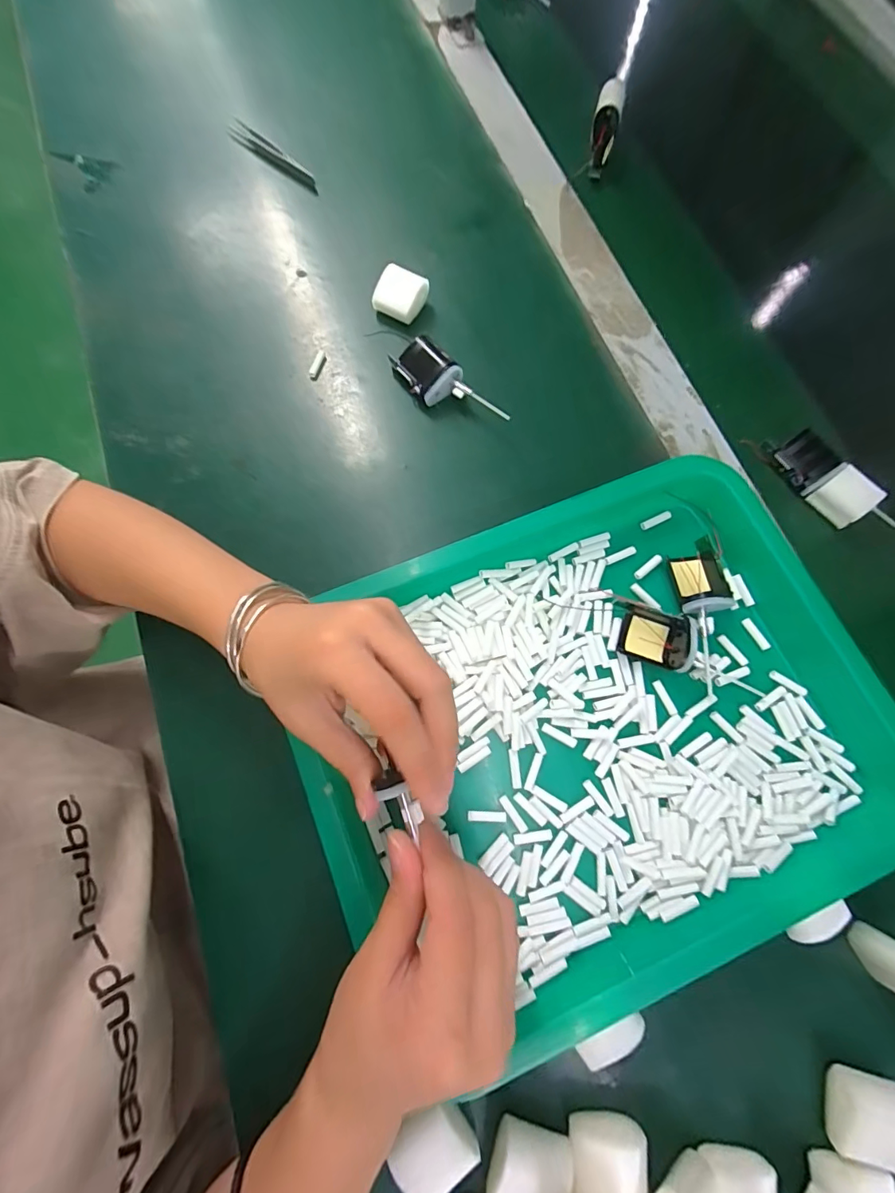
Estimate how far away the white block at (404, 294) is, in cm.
37.0
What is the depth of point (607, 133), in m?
0.427
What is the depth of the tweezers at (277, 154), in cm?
42.4
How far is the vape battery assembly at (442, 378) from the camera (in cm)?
34.7
